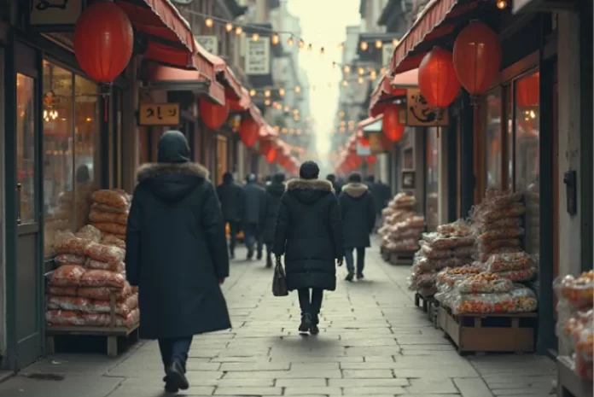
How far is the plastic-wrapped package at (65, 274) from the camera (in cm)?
952.3
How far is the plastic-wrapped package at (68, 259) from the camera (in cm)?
991.4
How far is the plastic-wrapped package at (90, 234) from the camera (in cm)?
1070.3
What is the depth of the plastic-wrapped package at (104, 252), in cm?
977.3
